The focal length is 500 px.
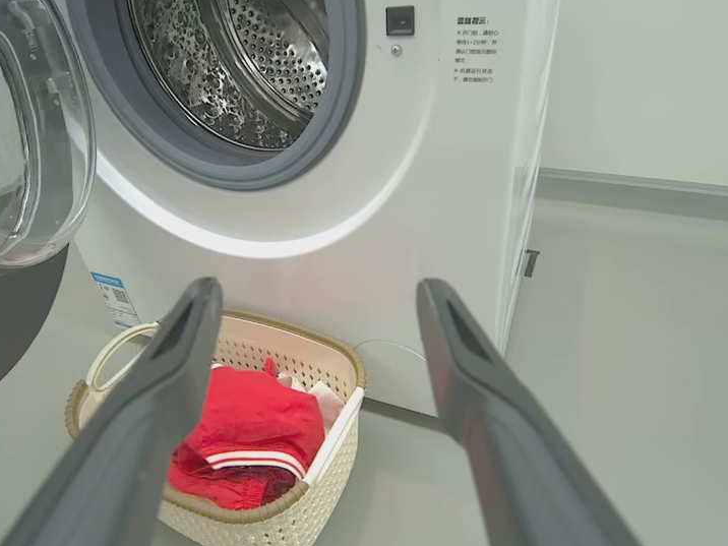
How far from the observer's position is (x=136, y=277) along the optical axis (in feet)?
2.160

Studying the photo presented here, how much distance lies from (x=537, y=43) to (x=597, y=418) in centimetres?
45.7

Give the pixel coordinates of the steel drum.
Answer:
(239, 35)

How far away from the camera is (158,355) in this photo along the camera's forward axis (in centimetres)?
8.3

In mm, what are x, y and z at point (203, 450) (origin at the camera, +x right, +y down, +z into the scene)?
(-160, 178, 478)

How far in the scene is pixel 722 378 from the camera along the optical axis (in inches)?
27.34

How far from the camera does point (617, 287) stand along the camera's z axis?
0.869 metres

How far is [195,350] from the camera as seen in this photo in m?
0.087

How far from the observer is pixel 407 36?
1.341ft

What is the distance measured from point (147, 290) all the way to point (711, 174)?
3.227 ft

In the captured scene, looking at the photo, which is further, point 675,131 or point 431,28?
point 675,131

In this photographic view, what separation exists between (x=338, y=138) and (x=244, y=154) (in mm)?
124

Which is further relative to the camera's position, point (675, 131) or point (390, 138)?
point (675, 131)

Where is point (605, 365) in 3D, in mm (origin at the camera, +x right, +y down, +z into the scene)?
(329, 128, 728)

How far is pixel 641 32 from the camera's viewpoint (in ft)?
2.862

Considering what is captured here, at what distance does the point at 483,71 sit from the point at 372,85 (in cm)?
9.7

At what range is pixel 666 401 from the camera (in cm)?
67.1

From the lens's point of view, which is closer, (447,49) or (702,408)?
(447,49)
